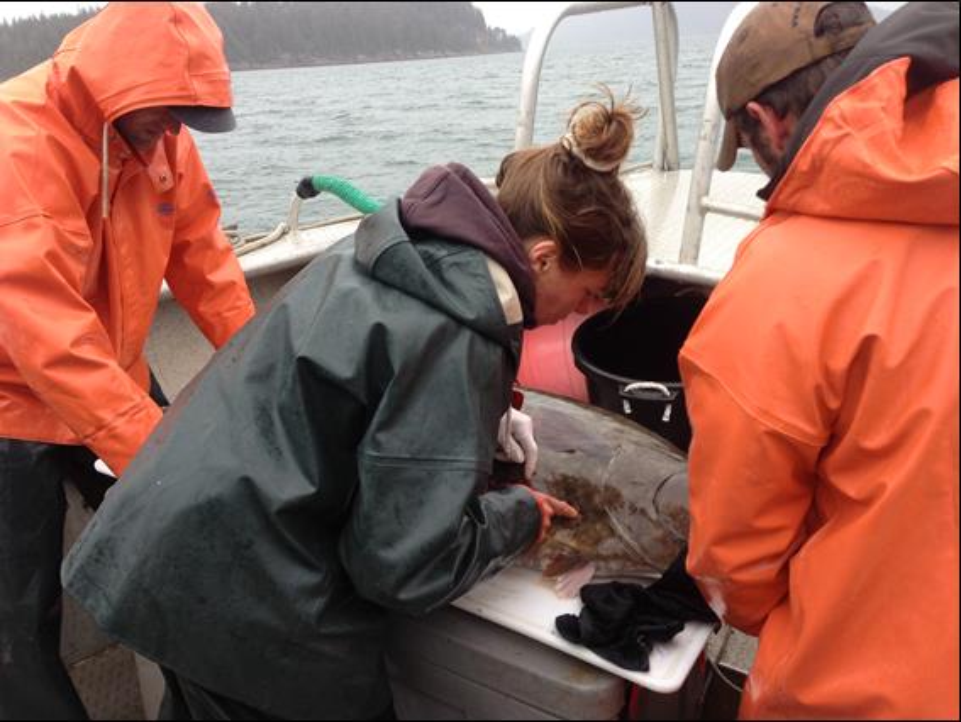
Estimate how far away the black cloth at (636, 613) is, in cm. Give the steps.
Edge pixels: (563, 639), (690, 575)
True size ≈ 28.3 cm
Size in the image = sqrt((690 - 563)^2 + (639 - 575)^2) = 142 px
Focal length ≈ 810 px
Distance from the camera = focal length * true size / size in the image = 810 * 28.3 / 142 = 161.4 cm
